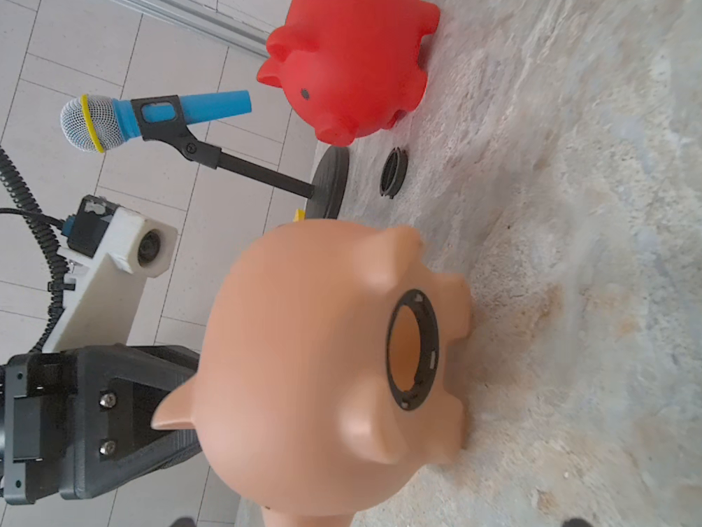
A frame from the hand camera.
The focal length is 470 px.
The range offset of point (451,434) beyond point (686,29) is five centimetres.
The 3D distance between point (686,29) and point (417,73) comes to twenty-two centimetres.
Looking through the camera, point (521,273) is about nineteen centimetres away.
The Euclidean distance from point (596,474) to point (451,434) measures seven centimetres.
Between point (417,73) and point (243,324), the object deeper in the scene is point (417,73).
Point (596,474) sits thirteen centimetres from the camera.
